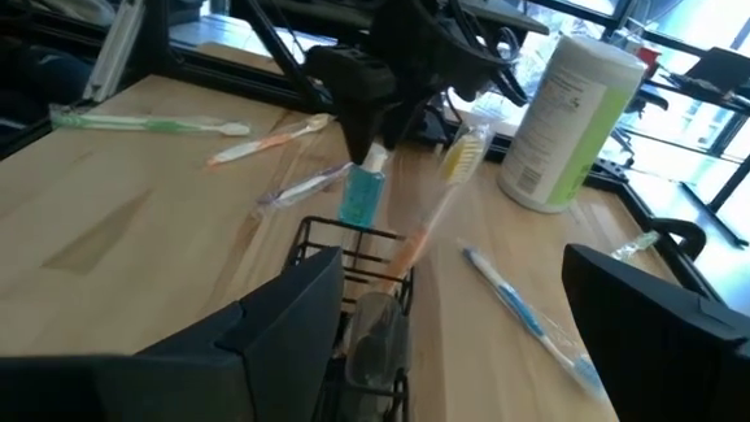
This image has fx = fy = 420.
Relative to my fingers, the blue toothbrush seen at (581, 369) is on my right.
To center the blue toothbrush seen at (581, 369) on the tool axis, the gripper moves 0.121 meters to the right and 0.205 meters down.
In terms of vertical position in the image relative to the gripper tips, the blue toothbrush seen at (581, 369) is further down.
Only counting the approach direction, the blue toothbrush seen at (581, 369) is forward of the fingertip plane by 0.172 meters.
